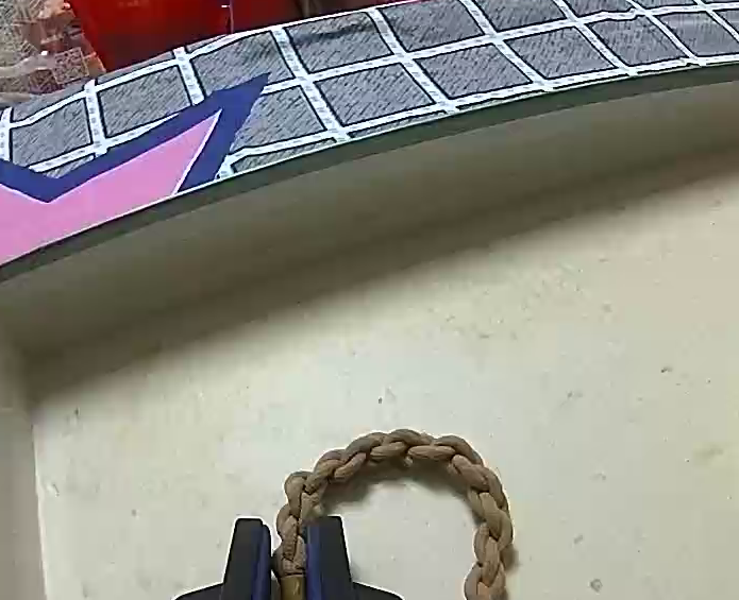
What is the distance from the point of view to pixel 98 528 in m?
0.134

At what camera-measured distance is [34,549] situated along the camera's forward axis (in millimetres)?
128

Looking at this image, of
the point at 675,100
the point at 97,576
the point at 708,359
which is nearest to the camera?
the point at 97,576

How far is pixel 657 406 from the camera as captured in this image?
0.470 feet

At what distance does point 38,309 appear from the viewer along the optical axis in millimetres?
152

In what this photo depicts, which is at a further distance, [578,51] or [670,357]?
[578,51]

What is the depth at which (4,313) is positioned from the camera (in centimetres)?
14.9

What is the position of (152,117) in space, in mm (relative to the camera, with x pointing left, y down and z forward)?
(86, -76, 249)

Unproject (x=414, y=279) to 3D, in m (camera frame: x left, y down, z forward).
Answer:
(-0.012, -0.005, 0.174)

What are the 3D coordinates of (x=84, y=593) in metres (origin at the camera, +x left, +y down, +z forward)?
(0.062, 0.064, 0.124)

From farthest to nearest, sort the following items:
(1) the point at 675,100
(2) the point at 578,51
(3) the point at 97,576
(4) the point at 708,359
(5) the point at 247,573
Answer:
(2) the point at 578,51 → (1) the point at 675,100 → (4) the point at 708,359 → (3) the point at 97,576 → (5) the point at 247,573

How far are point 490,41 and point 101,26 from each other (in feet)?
1.387

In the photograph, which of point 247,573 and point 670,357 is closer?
point 247,573

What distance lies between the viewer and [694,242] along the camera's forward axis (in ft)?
0.581

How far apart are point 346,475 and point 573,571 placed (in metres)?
0.052

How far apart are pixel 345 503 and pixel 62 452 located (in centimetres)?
7.3

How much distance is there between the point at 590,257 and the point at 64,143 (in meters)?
0.205

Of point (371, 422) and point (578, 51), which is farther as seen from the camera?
point (578, 51)

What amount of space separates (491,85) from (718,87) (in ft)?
0.302

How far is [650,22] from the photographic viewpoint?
0.899 ft

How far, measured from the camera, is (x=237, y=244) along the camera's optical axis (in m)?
0.163

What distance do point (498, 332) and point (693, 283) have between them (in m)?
0.061

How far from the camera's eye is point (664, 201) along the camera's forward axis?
7.44 inches
